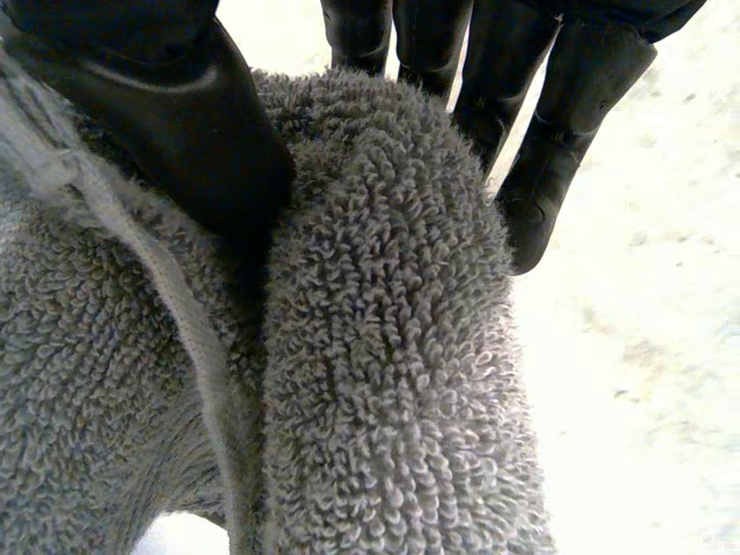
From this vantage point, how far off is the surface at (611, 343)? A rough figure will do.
about 536 millimeters
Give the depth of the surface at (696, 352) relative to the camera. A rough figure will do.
about 507 millimeters
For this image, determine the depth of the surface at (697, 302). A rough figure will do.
about 499 millimeters
